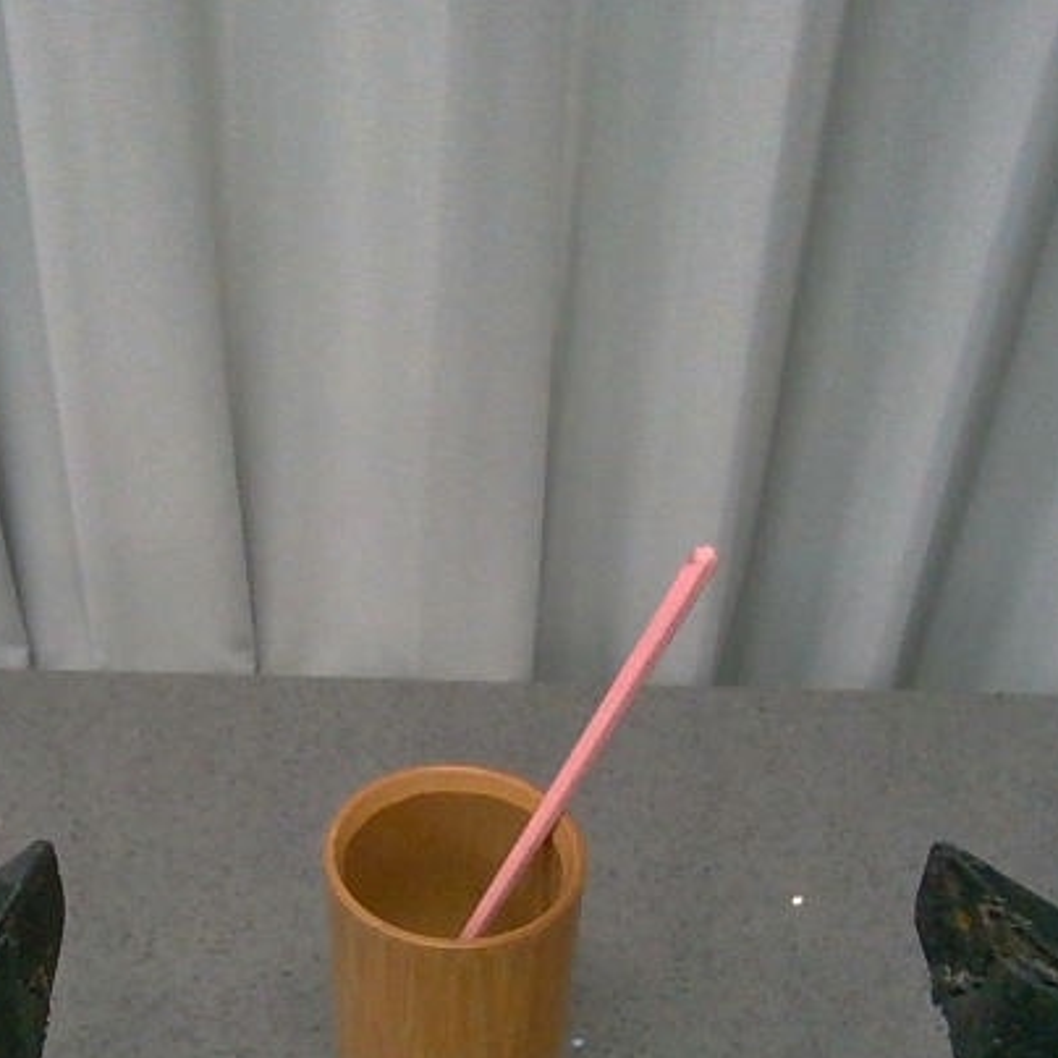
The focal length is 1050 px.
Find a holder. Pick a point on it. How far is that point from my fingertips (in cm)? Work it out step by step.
Where the fingertips would meet: at (465, 870), depth: about 10.0 cm
Holder: at (454, 1001), depth: about 30.0 cm
Forward = object depth - fingertip depth = 30.0 - 10.0 = 20.0 cm
Right of the fingertips: about 1.2 cm
Down from the fingertips: about 8.3 cm
Total distance = sqrt(forward^2 + right^2 + down^2) = sqrt(20.0^2 + 1.2^2 + 8.3^2) = 21.7 cm
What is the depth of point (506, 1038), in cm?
31.3
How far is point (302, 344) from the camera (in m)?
0.554
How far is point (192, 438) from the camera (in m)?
0.557
